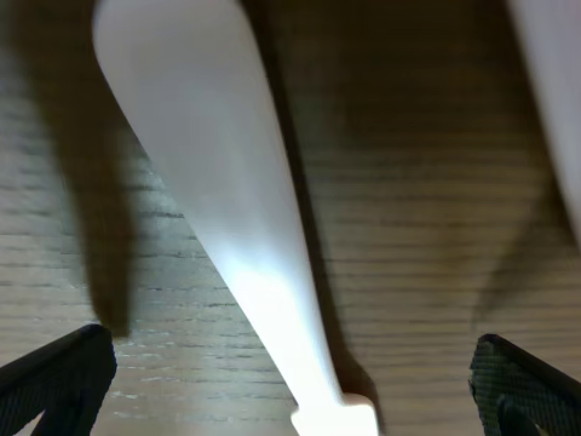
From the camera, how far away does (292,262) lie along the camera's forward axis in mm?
78

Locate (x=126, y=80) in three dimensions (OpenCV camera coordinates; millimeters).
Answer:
(-25, -21, 59)

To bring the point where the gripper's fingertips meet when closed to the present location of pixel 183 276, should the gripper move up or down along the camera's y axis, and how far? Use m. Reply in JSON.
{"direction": "up", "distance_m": 0.021}

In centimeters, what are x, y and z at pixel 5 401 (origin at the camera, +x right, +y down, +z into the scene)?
(-4.7, 3.0, 6.4)

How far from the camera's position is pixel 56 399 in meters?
0.075

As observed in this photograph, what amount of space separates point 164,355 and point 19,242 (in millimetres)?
46

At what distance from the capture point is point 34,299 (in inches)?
3.55

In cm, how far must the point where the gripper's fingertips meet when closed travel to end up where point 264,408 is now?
4.0

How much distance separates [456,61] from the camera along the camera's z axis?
6.2 centimetres

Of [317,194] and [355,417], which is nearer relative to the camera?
[317,194]

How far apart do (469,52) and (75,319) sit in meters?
0.101

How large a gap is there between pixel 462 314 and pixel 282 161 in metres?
0.065

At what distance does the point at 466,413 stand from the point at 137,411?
0.354 feet

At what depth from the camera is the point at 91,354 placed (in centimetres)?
8.9

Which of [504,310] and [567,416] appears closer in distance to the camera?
[567,416]

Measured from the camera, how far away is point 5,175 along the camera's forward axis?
0.071 m

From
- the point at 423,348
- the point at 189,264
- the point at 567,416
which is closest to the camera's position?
the point at 567,416

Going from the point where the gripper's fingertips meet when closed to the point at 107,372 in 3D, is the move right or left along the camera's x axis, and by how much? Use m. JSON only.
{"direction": "left", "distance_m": 0.045}

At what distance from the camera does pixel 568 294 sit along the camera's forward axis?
9.7cm

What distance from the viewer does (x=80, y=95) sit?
0.206ft

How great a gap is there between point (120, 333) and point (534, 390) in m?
0.092

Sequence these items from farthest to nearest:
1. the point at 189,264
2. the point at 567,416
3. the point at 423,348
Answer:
the point at 423,348 > the point at 189,264 > the point at 567,416

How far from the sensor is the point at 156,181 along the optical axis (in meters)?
0.073

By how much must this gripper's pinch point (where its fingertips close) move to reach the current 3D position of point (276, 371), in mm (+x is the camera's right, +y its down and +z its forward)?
(-4, 9, 17)

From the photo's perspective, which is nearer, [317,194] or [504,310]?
[317,194]

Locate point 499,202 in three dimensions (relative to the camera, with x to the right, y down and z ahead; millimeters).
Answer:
(42, -3, 79)

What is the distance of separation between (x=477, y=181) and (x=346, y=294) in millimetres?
38
